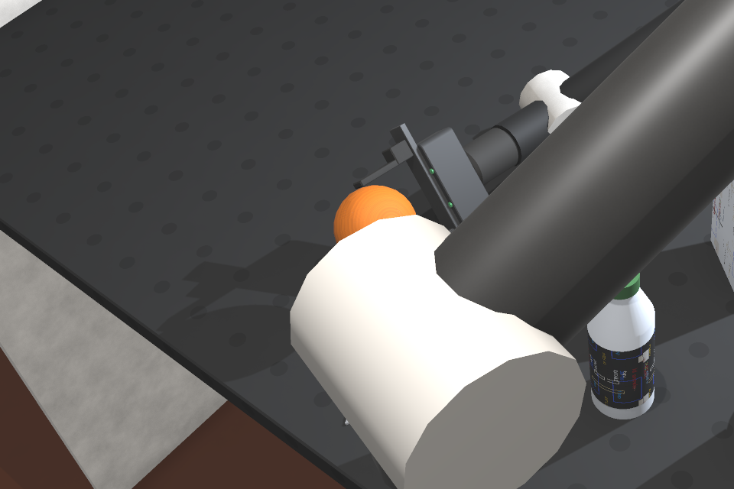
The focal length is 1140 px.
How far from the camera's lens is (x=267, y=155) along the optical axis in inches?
49.31

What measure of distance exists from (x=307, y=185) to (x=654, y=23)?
1.302 feet

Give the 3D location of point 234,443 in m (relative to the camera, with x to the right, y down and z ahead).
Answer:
(-0.251, 0.377, 2.164)

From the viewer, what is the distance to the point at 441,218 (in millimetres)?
1030

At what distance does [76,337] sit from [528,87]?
3.439 ft

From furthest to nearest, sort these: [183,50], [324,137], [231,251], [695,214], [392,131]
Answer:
1. [183,50]
2. [324,137]
3. [231,251]
4. [392,131]
5. [695,214]

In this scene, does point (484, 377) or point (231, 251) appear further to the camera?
point (231, 251)

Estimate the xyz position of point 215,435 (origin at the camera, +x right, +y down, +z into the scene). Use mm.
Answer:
(-290, 366, 2184)

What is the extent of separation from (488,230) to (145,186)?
787mm

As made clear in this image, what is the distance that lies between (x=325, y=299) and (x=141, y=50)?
966 mm

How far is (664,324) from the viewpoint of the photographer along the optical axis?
1.002m

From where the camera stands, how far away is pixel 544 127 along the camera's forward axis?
1.053 m

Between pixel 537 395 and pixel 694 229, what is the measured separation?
1.984 ft

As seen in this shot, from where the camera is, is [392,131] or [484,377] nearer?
[484,377]

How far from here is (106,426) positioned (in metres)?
2.013

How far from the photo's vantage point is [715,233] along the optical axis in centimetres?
103.6

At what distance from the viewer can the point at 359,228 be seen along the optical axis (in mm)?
959

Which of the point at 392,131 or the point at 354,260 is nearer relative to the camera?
the point at 354,260

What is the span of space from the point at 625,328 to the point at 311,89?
57.7 cm

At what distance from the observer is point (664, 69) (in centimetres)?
52.1

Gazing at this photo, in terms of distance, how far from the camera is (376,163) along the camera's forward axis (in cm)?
121.2

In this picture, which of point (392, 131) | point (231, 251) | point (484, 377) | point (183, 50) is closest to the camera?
point (484, 377)

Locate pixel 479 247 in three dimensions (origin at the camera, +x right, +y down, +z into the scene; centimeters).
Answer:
(5.2, 0.2, 52.6)
